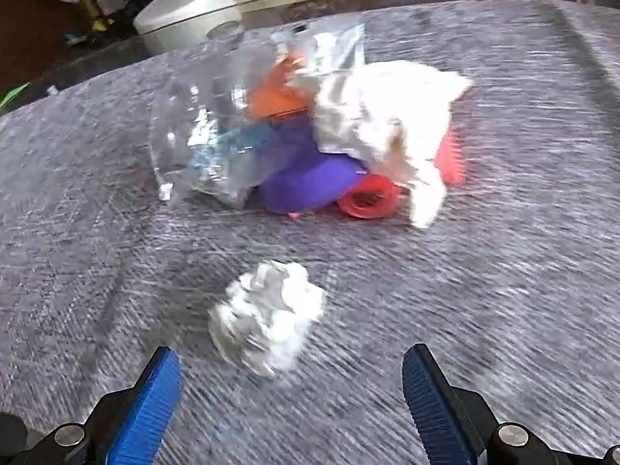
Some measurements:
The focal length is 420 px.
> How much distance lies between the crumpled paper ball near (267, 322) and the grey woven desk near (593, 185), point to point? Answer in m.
roughly 0.181 m
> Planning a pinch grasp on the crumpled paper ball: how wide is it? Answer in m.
0.040 m
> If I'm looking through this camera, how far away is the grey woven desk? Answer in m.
Estimated at 0.174 m.
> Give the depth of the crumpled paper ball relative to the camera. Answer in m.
0.159 m.
